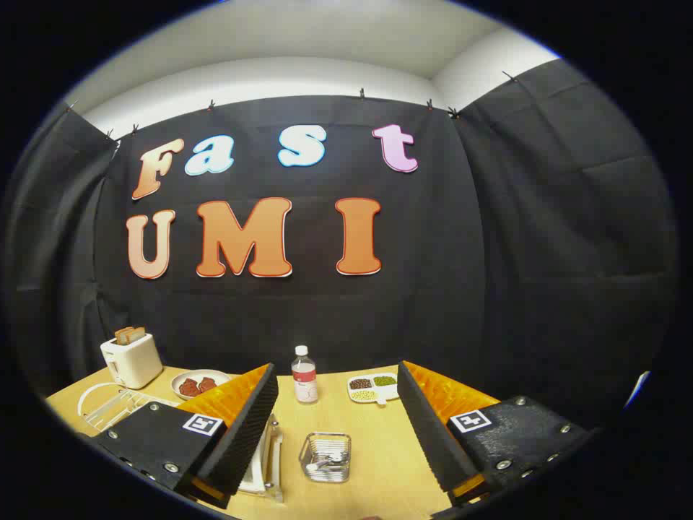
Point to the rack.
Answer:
(266, 462)

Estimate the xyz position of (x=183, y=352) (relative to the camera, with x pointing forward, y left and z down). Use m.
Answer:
(0.653, 0.596, 0.387)

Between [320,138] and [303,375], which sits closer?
[303,375]

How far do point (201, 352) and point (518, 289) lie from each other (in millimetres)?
1151

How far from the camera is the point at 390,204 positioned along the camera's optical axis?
2.672 feet

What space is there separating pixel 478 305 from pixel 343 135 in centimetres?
92.4

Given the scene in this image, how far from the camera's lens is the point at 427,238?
2.695 feet

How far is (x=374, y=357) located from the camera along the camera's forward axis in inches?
29.60

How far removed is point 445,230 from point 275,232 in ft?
1.990

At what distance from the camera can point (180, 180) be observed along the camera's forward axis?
2.329ft

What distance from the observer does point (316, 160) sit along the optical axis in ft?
2.597

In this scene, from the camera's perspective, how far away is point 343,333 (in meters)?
0.745

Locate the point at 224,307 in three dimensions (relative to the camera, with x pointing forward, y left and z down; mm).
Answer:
(697, 406, 178)

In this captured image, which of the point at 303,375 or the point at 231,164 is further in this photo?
the point at 231,164

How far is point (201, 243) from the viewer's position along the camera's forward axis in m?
0.706

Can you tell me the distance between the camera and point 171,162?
70.8 cm

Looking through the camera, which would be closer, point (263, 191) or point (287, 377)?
point (287, 377)

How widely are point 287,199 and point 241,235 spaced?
0.209 m
